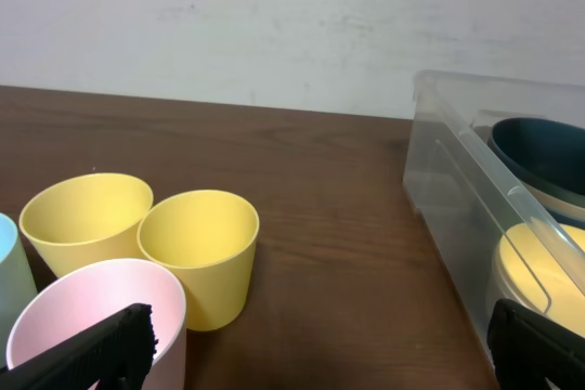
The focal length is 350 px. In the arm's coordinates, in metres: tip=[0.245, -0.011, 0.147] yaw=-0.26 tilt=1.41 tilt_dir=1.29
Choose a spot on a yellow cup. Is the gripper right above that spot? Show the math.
Yellow cup: at (199, 228)
Where the gripper would land: below the picture
Error right in the picture ≈ -0.076 m
Error up in the picture ≈ 0.150 m
Picture right, in the arm's axes = (cos(yaw), sin(yaw)) = (cos(-0.26), sin(-0.26)) = (0.966, -0.257)
Picture up, in the arm's axes = (-sin(yaw), cos(yaw)) = (0.257, 0.966)
Move = error right × picture right + error up × picture up = -0.076 × (0.966, -0.257) + 0.150 × (0.257, 0.966) = (-0.035, 0.164) m
Target = tip + move = (0.245, -0.011) + (-0.035, 0.164) = (0.210, 0.153) m
Distance to move = √((-0.035)² + 0.164²) = 0.168 m
Lined up (within 0.02 m)? 0.168 ≥ 0.02, so no
